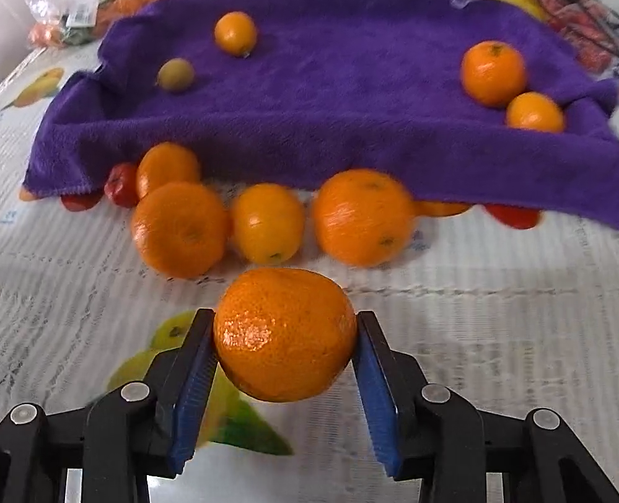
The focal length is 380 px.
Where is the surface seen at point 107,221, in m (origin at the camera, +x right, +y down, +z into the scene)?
(-0.110, -0.015, 0.188)

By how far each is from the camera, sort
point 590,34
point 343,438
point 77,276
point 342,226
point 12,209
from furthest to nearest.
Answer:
point 590,34, point 12,209, point 77,276, point 342,226, point 343,438

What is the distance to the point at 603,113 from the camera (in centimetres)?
16.8

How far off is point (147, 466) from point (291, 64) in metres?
0.262

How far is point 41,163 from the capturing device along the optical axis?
0.636 ft

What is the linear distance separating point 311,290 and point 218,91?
0.626 feet

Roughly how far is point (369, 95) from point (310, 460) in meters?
0.206

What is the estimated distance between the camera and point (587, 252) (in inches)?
6.30

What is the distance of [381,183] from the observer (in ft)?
0.493

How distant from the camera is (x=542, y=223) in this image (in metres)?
0.172

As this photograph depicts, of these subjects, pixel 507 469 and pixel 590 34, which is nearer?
pixel 507 469

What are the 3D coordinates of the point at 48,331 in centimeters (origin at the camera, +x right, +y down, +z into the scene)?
(-12.5, 4.1, 15.1)

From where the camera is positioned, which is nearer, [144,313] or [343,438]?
[343,438]

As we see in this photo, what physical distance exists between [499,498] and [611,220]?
15.6cm

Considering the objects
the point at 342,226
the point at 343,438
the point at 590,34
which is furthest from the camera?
the point at 590,34

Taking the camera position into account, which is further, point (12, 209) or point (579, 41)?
point (579, 41)

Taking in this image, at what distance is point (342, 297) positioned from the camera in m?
0.111

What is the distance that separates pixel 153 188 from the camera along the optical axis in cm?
16.5

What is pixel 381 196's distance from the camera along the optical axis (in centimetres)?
14.6

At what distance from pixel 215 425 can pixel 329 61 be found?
243 millimetres

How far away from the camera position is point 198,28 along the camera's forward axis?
29.3 centimetres

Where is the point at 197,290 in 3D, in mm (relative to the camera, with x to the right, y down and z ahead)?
(-49, 17, 163)

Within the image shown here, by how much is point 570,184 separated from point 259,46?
24.6 cm
